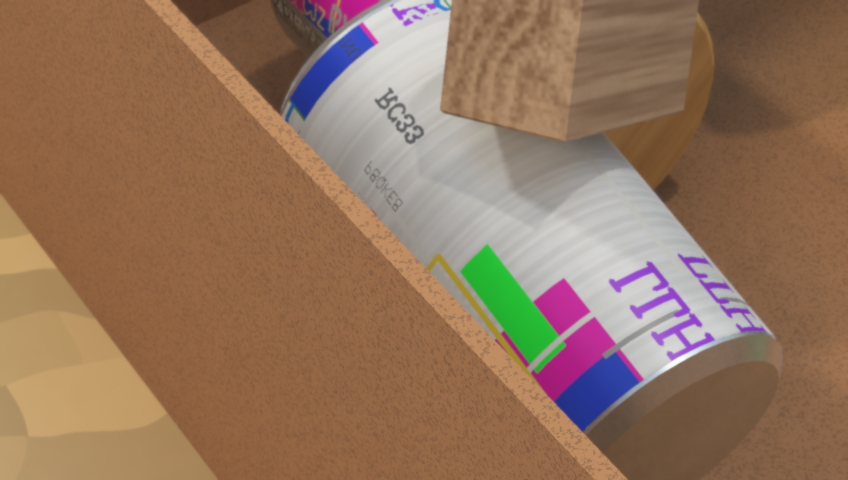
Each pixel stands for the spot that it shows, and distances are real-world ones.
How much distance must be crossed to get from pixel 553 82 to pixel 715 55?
21.7 cm

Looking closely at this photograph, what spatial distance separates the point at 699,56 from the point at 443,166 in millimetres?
128

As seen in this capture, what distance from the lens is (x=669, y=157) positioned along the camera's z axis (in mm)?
592

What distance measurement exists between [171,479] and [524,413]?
23.2 cm

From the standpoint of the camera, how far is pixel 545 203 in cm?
46.3

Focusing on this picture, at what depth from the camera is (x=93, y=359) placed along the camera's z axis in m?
0.583

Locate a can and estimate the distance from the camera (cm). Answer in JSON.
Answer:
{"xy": [543, 249], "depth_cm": 45.8}

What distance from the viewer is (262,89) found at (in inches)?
25.83

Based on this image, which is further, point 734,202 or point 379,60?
point 734,202

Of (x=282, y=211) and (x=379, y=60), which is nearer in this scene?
(x=282, y=211)

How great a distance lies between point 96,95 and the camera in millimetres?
484

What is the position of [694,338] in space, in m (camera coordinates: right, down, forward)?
(0.057, 0.021, 0.445)

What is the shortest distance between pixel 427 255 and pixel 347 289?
0.279 ft

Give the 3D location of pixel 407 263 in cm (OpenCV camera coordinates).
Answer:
(-0.3, 0.4, 35.9)

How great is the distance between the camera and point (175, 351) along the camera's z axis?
52.7 cm

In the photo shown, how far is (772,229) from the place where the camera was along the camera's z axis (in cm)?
59.5

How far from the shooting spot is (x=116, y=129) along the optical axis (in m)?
0.481

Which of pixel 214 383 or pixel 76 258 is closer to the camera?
pixel 214 383
